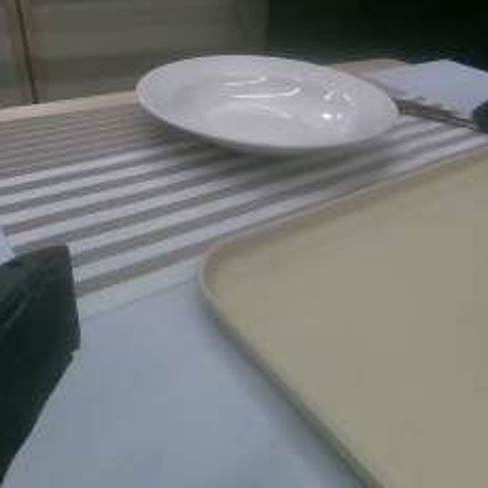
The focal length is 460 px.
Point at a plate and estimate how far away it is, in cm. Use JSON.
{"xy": [268, 105], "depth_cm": 43.0}
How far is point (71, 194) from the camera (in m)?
0.289
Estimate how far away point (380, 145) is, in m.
0.391
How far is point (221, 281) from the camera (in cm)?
22.9
